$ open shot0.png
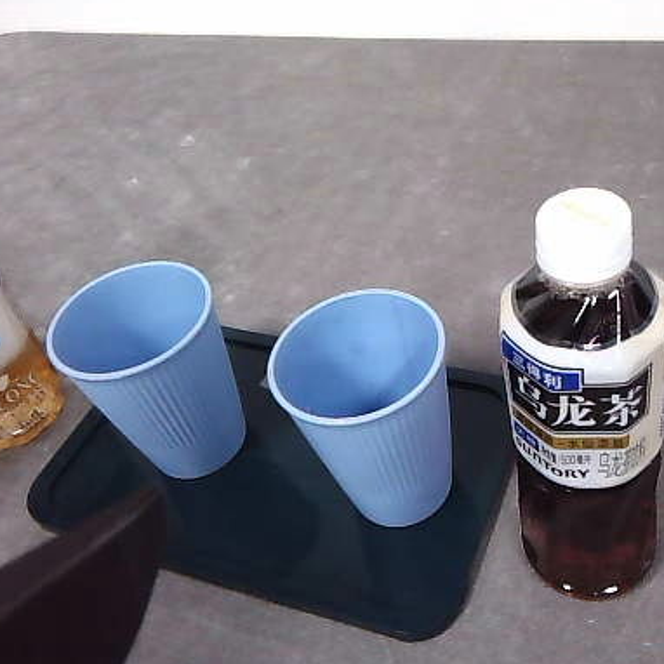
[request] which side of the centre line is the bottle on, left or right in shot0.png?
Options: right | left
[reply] right
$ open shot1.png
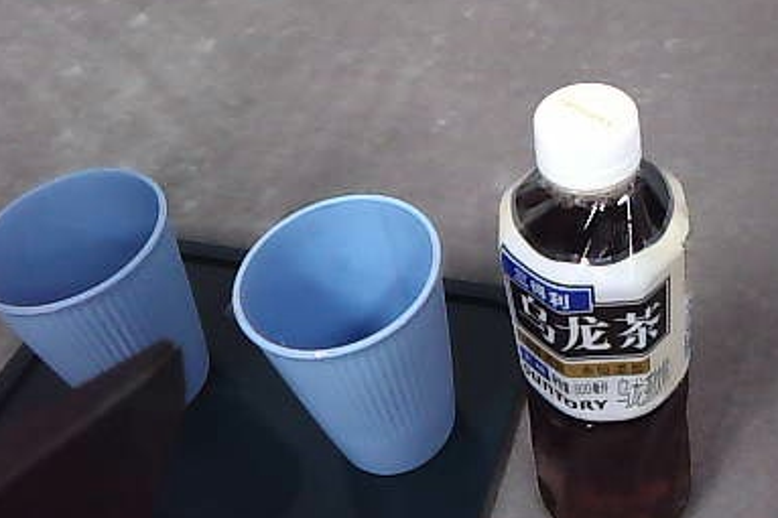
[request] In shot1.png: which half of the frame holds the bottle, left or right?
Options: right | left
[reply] right
